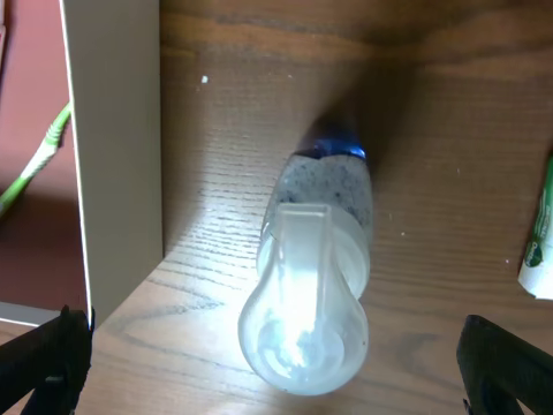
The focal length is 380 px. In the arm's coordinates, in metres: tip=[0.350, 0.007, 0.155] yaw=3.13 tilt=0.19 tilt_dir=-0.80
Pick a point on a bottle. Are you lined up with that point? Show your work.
Bottle: at (311, 289)
Spot straight below the gripper: (272, 340)
Offset right in the picture ~ 0.010 m
Offset up in the picture ~ 0.015 m
Picture right, in the arm's axes = (cos(yaw), sin(yaw)) = (cos(3.13), sin(3.13)) = (-1.000, 0.012)
Picture up, in the arm's axes = (-sin(yaw), cos(yaw)) = (-0.012, -1.000)
Move = offset right * picture right + offset up * picture up = 0.010 * (-1.000, 0.012) + 0.015 * (-0.012, -1.000) = (-0.010, -0.015) m
Goal = tip + move = (0.350, 0.007) + (-0.010, -0.015) = (0.340, -0.008) m
Distance to move = sqrt((-0.010)**2 + (-0.015)**2) = 0.018 m
Lined up (within 0.02 m)? 0.018 < 0.02, so yes
